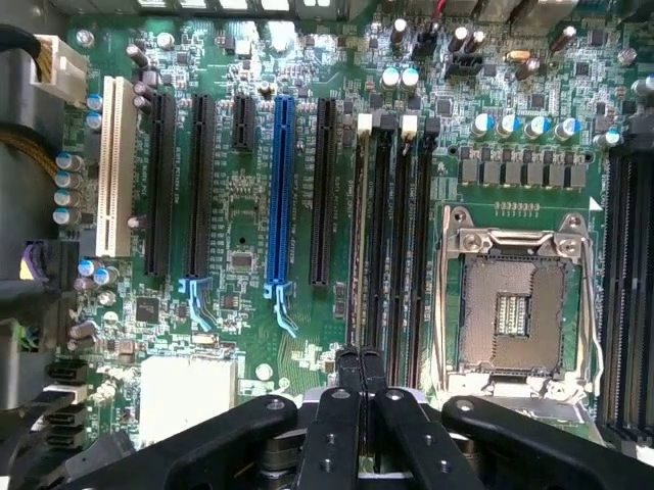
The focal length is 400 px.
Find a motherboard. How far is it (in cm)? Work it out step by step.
Location: (296, 191)
Edges: (61, 225), (605, 220)
Size in pixels = √((605 - 61)² + (225 - 220)²) = 544 px
Physical size ≈ 27.2 cm
Distance from the camera = focal length · physical size / size in pixels = 400 · 27.2 / 544 = 20.0 cm
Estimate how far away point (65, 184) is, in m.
0.20
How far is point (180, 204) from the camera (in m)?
0.20
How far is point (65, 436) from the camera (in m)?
0.20
